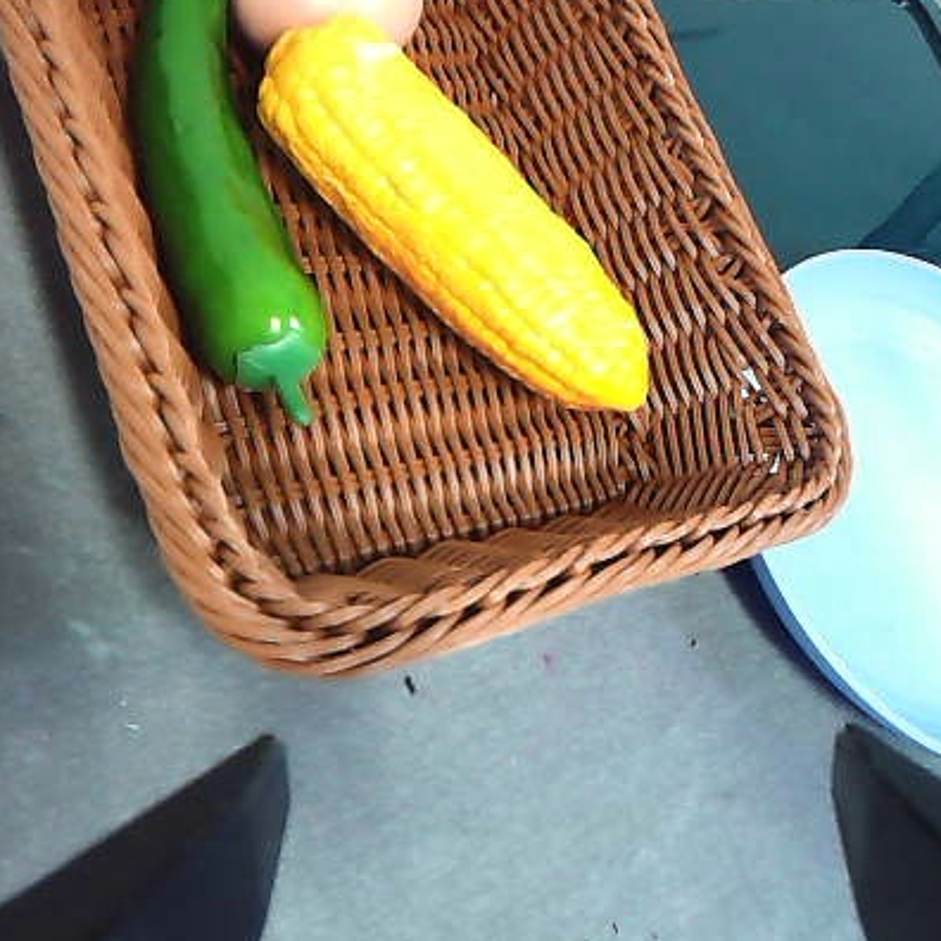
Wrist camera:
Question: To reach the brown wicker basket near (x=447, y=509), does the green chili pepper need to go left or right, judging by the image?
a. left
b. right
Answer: b. right

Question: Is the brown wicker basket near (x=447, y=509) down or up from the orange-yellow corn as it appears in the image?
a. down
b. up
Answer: a. down

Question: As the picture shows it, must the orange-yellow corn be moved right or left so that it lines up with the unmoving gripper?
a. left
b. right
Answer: b. right

